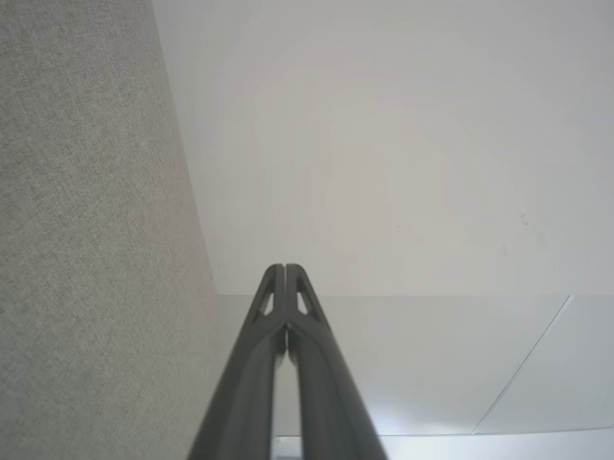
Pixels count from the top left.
What's the distance from my viewpoint to point (57,293)? Reply in plain English. 6.3 inches.
In this image, which is closer: point (331,196) or point (251,84)? Reply in plain English. That would be point (251,84).
Which is more close to camera, point (242,57) or point (53,200)? Reply in plain English. Closer: point (53,200)
Would point (414,74) be more than 30 inches from the camera in this shot? no
Find the distance between point (376,127) and the camera. Reply in plain English. About 21.4 inches.
